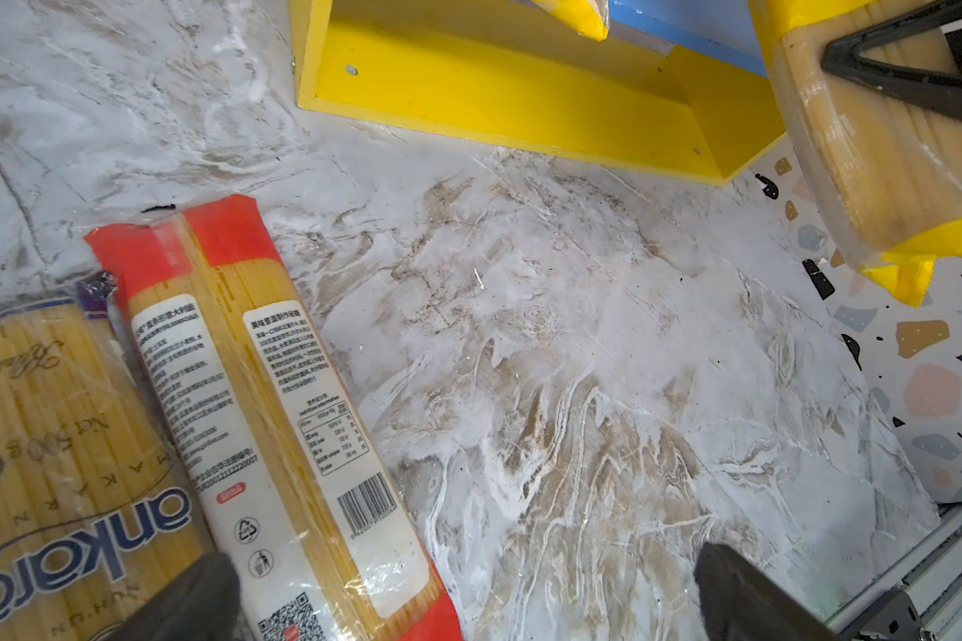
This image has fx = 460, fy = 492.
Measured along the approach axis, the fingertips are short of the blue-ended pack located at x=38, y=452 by 88 millimetres.
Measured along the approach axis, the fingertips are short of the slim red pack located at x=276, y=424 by 128 millimetres.
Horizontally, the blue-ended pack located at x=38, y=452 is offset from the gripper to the left.
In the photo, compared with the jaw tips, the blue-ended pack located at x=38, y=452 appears higher.
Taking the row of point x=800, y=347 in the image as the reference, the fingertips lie below it.
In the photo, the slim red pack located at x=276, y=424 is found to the left of the gripper.
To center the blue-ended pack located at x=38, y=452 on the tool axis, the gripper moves 175 millimetres to the left and 44 millimetres down.
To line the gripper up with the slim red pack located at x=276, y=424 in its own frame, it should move 96 millimetres to the left and 65 millimetres down.
